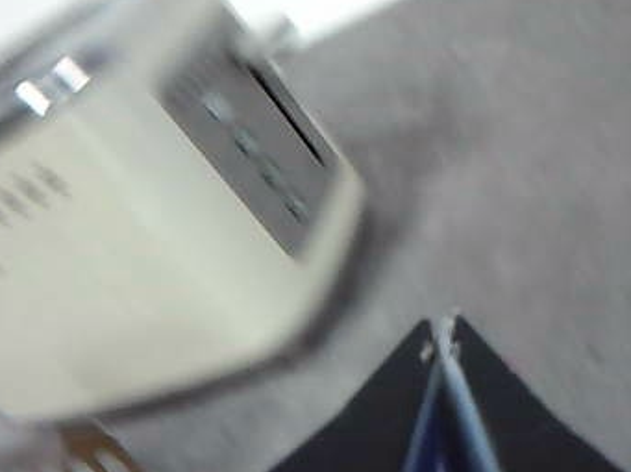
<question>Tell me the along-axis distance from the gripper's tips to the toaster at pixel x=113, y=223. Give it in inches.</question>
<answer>9.2 in</answer>
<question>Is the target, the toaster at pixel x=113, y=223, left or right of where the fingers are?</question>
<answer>Left</answer>
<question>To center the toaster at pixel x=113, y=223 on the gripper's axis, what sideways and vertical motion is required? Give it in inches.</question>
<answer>5.7 in to the left / 3.2 in down</answer>
